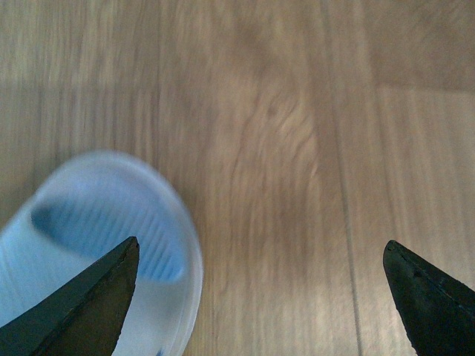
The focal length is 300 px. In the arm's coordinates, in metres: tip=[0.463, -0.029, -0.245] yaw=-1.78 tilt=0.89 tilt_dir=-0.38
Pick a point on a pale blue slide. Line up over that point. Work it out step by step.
Pale blue slide: pixel (105, 198)
Going straight down, the gripper lands at: (216, 266)
Error right in the picture: about -0.074 m
Error up in the picture: about 0.040 m
Picture right, in the arm's axes = (cos(yaw), sin(yaw)) = (cos(-1.78), sin(-1.78)) = (-0.208, -0.978)
Picture up, in the arm's axes = (-sin(yaw), cos(yaw)) = (0.978, -0.208)
Move = error right * picture right + error up * picture up = -0.074 * (-0.208, -0.978) + 0.040 * (0.978, -0.208) = (0.055, 0.064) m
Goal = tip + move = (0.463, -0.029) + (0.055, 0.064) = (0.518, 0.035) m
Length of the move = sqrt(0.055^2 + 0.064^2) = 0.084 m
Already lined up (within 0.02 m)? 0.084 >= 0.02, so no
